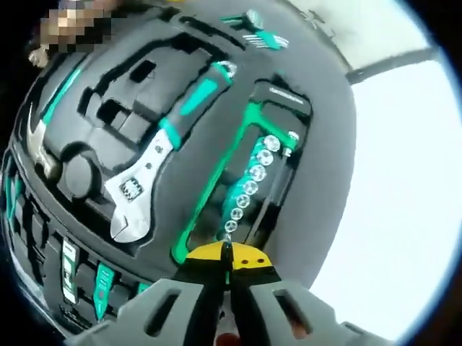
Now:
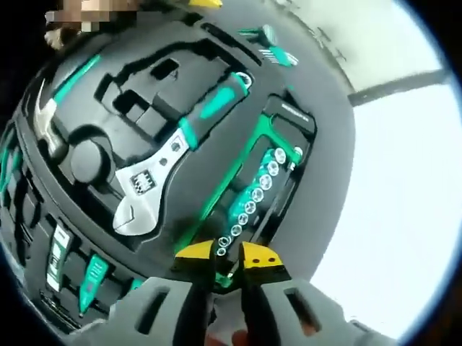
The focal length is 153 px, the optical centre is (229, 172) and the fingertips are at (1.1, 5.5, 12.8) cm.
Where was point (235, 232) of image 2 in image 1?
[231, 228]
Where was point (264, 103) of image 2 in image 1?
[251, 90]
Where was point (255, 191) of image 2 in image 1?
[248, 183]
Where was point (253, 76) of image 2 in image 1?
[237, 63]
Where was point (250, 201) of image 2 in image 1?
[243, 194]
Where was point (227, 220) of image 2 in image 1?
[221, 216]
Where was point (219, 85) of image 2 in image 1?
[199, 78]
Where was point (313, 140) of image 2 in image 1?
[309, 122]
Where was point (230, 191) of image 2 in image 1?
[221, 186]
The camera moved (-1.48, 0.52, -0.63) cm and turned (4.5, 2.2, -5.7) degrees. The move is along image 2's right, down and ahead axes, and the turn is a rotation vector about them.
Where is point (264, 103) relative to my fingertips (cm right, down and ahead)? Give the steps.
Same point in image 1: (251, 90)
Lens distortion: large, but it mostly cancels out here
Corrected for the turn = (251, 90) rotated by (-4.5, -2.2, 5.7) degrees = (251, 107)
Parallax in x = 251 − 264 = -13 px
Pixels from centre = 251 − 229 = 22 px
Depth = (focal length × move right − pixels from centre × move ahead) / parallax = (153 × (-1.48) − 22 × (-0.63)) / (-13) = (-226.44 − (-13.86)) / (-13) = -212.58 / (-13) = 16.4 cm
Right of the camera ≈ 4.1 cm
Down from the camera ≈ -8.1 cm
Offset = (right, down, depth) − fingertips = (4.1, -8.1, 16.4) − (1.1, 5.5, 12.8) = (3.0, -13.6, 3.6) cm
Between the fingers? no
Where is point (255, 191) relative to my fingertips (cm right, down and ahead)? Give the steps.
Same point in image 1: (248, 183)
Lens distortion: small
Corrected for the turn = (248, 183) rotated by (-4.5, -2.2, 5.7) degrees = (240, 197)
Parallax in x = 240 − 255 = -15 px
Pixels from centre = 240 − 229 = 11 px
Depth = (focal length × move right − pixels from centre × move ahead) / parallax = (153 × (-1.48) − 11 × (-0.63)) / (-15) = (-226.44 − (-6.93)) / (-15) = -219.51 / (-15) = 14.6 cm
Right of the camera = (x − centre x) × depth / focal length = (255 − 229) × 14.6 / 153 = 2.5 cm
Down from the camera = (y − centre y) × depth / focal length = (191 − 172) × 14.6 / 153 = 1.8 cm
Offset = (right, down, depth) − fingertips = (2.5, 1.8, 14.6) − (1.1, 5.5, 12.8) = (1.4, -3.7, 1.8) cm
Between the fingers? no
